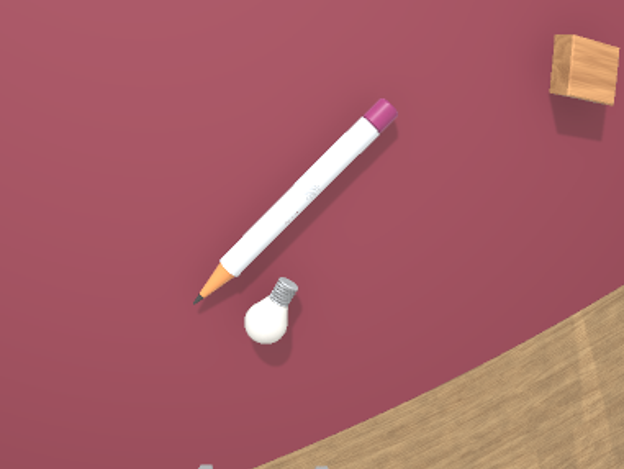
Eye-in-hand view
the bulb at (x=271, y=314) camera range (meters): 0.277
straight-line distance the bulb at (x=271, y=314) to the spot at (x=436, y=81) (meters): 0.154
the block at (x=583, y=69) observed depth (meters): 0.266
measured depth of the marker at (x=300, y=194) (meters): 0.267
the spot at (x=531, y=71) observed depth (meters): 0.282
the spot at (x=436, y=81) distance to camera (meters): 0.274
